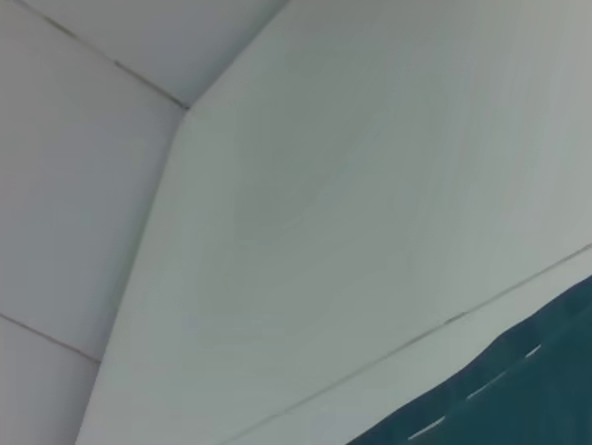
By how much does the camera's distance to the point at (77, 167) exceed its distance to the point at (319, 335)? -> 52.4 cm farther.
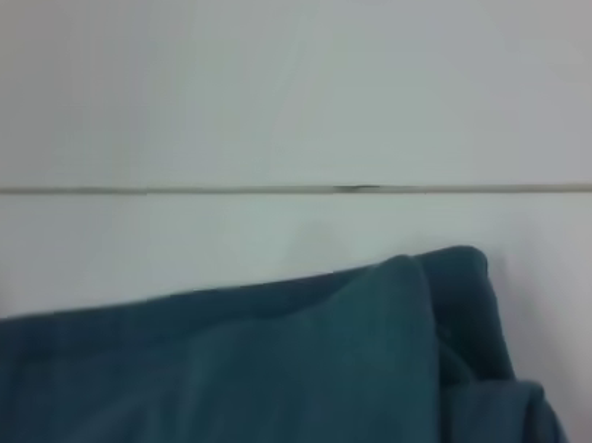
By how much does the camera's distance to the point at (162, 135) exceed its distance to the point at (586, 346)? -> 7.5 cm farther.
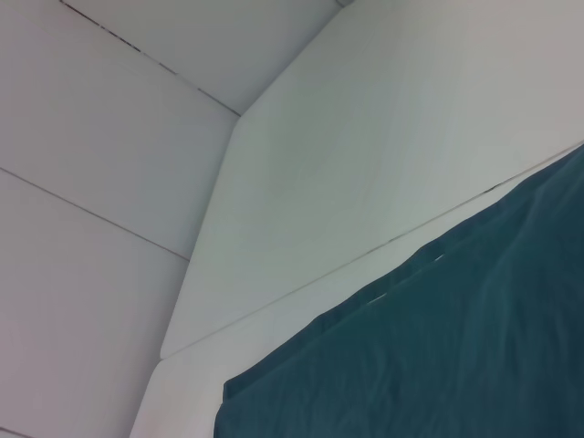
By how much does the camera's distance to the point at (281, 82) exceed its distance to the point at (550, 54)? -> 67.0 cm farther.
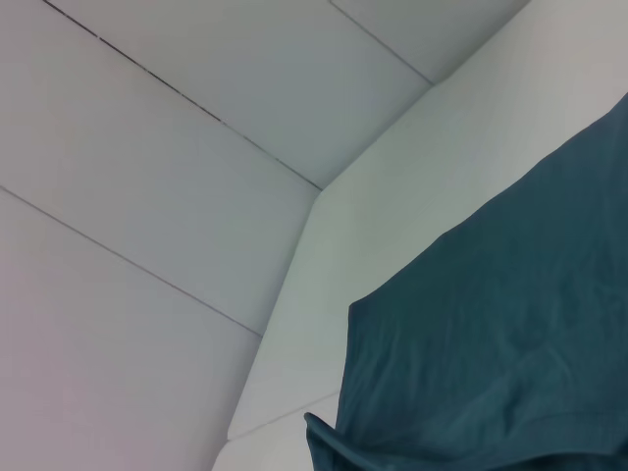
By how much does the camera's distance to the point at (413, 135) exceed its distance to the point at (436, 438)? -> 50.1 cm farther.
